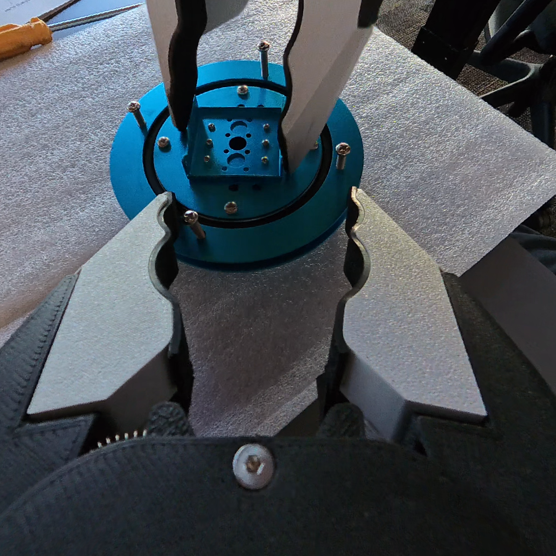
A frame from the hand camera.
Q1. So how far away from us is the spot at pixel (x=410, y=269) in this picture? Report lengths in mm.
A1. 93 millimetres

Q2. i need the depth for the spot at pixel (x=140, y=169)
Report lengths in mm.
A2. 149 millimetres

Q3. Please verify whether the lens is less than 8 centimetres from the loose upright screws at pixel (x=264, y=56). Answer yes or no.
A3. no

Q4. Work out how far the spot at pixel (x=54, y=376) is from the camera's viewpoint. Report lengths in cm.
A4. 6.9 centimetres

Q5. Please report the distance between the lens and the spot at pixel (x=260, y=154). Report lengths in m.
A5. 0.153 metres

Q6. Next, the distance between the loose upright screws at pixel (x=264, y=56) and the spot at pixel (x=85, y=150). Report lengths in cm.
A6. 11.3 centimetres

